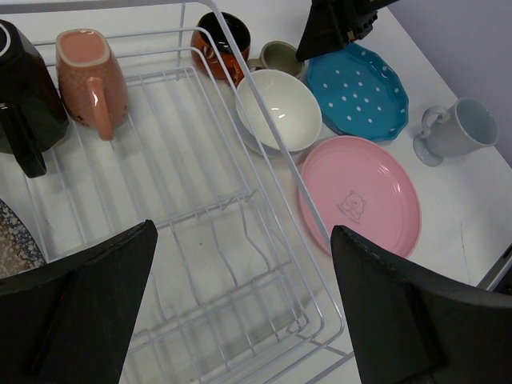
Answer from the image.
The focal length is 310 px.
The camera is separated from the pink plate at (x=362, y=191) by 0.465 m.
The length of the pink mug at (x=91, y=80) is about 0.101 m.
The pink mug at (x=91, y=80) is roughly 0.061 m across.
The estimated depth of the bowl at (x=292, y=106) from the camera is 0.434 m.
